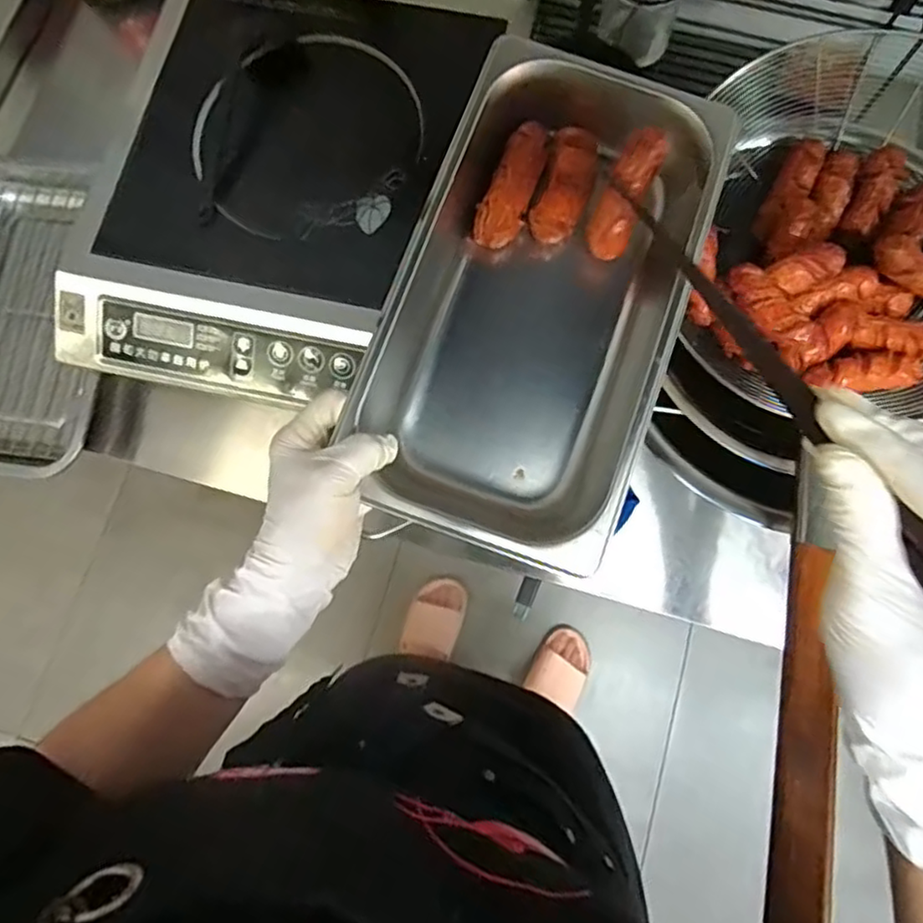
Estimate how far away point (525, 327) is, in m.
0.407
